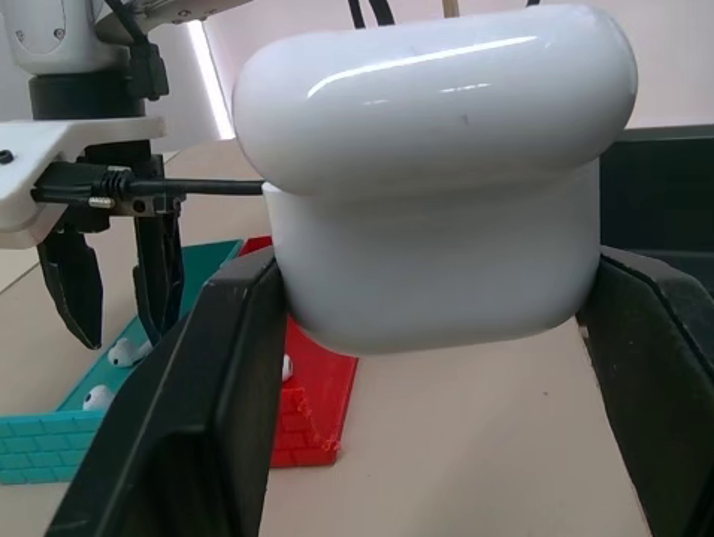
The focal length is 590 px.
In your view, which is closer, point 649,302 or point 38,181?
point 649,302

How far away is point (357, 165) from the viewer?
0.070m

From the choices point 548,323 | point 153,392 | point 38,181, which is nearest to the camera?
point 153,392

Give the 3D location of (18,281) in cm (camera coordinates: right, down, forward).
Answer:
(-25.2, 1.0, 44.4)

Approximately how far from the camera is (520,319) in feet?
0.289

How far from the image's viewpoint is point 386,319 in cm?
8.9

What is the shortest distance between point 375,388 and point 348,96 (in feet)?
0.644

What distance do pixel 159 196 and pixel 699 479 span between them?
0.194 metres

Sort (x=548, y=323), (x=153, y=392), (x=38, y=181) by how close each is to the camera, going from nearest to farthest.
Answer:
(x=153, y=392) → (x=548, y=323) → (x=38, y=181)

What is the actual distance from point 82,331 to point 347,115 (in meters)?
0.243

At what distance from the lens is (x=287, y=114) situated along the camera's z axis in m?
0.068

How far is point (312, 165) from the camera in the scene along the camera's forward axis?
7.0 centimetres

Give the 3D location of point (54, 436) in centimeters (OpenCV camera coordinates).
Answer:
(-11.2, 6.2, 22.4)

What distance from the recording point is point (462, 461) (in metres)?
0.204

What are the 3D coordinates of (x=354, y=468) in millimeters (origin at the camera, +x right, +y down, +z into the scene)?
(-1, 71, 212)

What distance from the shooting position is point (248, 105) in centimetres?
7.0

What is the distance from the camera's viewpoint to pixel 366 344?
0.301 feet

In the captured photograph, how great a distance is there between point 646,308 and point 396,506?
141 millimetres

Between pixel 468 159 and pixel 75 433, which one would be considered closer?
pixel 468 159

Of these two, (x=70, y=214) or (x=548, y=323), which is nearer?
(x=548, y=323)

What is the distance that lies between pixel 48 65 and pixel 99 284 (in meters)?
0.100

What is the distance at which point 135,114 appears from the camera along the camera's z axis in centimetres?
26.7
